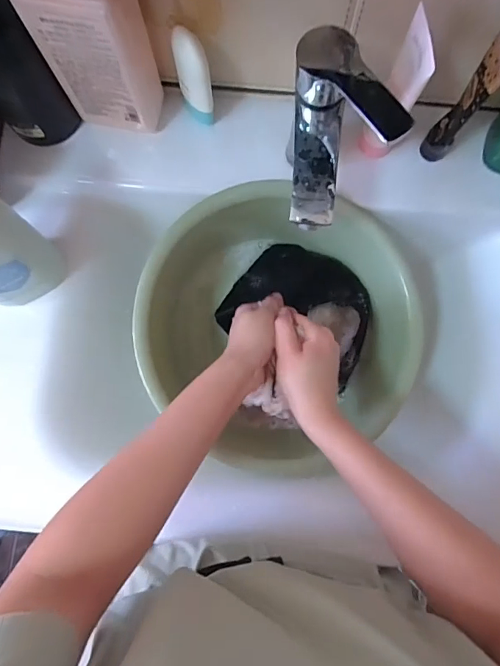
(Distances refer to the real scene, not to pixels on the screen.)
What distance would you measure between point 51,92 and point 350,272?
1.264 ft

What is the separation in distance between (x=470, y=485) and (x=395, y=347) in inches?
7.00

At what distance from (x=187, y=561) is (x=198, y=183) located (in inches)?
15.93

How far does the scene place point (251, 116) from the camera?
0.503 metres

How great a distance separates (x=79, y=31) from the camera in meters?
0.375

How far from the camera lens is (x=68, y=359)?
0.493 meters

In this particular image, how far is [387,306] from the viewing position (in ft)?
1.720

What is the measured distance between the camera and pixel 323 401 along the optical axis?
15.58 inches

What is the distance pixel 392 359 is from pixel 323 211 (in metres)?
0.213

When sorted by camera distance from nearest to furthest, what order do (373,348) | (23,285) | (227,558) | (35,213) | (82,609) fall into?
(82,609) → (227,558) → (23,285) → (35,213) → (373,348)

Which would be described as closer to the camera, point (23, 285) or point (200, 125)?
point (23, 285)

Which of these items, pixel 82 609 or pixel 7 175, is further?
pixel 7 175

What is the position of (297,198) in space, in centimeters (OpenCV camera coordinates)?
(4.1, -11.6, 38.7)

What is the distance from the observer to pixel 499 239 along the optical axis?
0.516 meters

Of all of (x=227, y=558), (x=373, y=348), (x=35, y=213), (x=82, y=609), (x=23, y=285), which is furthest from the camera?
(x=373, y=348)

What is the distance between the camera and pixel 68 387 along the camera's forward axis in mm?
488

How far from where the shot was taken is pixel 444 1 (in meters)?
0.409

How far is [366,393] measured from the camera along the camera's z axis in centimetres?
53.2

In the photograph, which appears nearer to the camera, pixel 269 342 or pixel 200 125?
pixel 269 342

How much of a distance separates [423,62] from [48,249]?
1.290ft

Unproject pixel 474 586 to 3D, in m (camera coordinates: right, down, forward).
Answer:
(0.156, 0.177, 0.311)

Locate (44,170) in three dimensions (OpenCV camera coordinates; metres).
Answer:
(-0.237, -0.188, 0.515)

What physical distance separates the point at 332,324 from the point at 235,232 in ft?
0.579
